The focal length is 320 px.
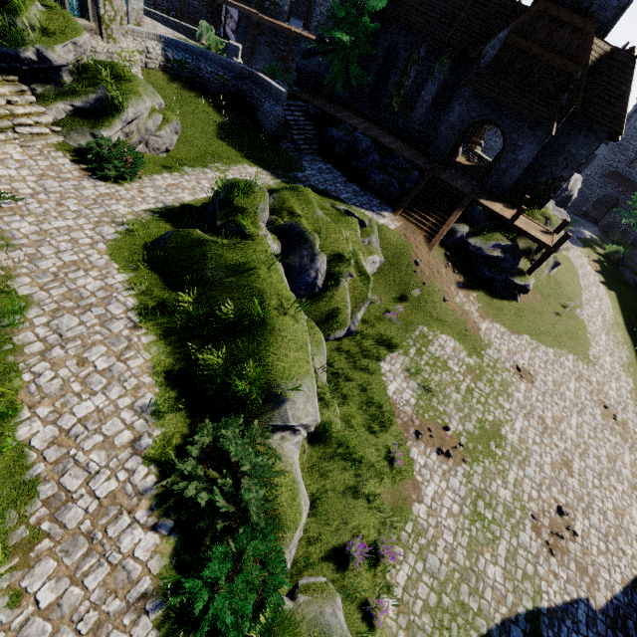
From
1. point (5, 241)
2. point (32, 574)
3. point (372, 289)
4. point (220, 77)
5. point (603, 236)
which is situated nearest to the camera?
point (32, 574)

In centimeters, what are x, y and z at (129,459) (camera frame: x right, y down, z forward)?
(-374, 279, 631)

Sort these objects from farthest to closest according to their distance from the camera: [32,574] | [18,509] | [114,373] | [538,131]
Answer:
1. [538,131]
2. [114,373]
3. [18,509]
4. [32,574]

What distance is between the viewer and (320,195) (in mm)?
18219

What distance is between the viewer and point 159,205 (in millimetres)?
11898

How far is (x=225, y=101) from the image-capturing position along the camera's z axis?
2148 cm

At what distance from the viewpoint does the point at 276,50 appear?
36469mm

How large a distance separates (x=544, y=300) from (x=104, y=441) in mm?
27388

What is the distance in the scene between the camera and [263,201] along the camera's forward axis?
12141 mm

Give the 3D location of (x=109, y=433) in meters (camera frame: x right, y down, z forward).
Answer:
(-4.20, 2.32, 6.41)

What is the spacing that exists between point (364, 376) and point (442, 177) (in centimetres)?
1569

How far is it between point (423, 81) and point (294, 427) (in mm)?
26967

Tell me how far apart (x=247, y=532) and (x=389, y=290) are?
13.5m

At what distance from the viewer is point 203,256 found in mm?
9383

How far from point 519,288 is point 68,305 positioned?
933 inches

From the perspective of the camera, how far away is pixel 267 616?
5.77m

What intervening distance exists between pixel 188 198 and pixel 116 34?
11.7 metres

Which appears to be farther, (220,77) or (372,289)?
(220,77)

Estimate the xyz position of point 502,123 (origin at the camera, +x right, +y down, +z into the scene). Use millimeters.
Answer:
(11459, -12142, 19875)

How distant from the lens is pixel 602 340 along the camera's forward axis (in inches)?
891

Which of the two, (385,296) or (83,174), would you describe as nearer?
(83,174)

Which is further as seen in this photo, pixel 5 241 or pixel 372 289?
pixel 372 289

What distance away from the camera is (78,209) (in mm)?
10133
